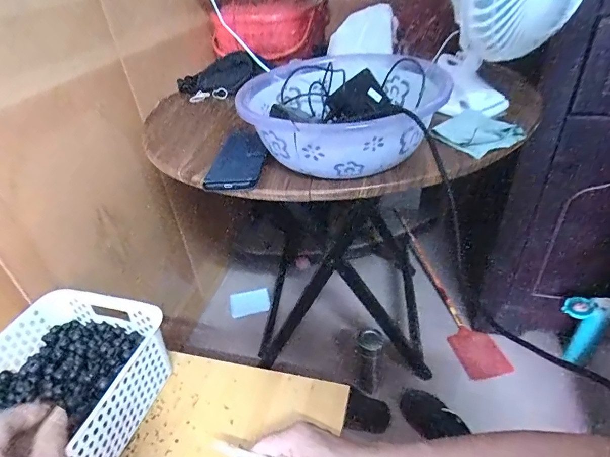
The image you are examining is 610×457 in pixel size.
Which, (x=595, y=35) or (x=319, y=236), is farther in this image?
(x=319, y=236)

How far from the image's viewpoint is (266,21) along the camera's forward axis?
41.80 inches

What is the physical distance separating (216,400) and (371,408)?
610mm

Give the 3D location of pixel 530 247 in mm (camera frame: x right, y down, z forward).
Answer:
(610, 51, 1050)

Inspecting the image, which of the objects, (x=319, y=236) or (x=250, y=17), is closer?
(x=250, y=17)

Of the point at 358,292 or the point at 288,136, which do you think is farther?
the point at 358,292

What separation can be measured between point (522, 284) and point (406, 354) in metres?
0.393

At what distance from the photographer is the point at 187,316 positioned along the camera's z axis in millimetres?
1300

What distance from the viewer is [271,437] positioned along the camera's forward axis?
0.427m

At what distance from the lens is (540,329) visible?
114.4 cm

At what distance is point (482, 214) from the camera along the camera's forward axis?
1.007m

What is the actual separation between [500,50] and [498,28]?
0.045 metres

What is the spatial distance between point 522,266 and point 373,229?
47.4cm

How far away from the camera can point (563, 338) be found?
3.719 ft

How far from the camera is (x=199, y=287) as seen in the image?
1306mm

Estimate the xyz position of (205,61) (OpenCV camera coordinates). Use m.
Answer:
(-0.284, -0.476, 1.110)

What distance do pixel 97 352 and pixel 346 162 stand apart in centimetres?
41.9

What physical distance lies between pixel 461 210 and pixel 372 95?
523 millimetres

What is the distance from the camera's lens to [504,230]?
103.2 centimetres

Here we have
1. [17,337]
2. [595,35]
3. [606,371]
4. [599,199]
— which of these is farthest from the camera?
[606,371]

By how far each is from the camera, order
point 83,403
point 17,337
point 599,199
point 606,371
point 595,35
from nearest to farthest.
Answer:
point 83,403, point 17,337, point 595,35, point 599,199, point 606,371

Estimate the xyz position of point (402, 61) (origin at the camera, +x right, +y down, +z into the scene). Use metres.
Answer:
(0.151, -0.258, 0.600)

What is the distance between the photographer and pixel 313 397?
1.725 feet
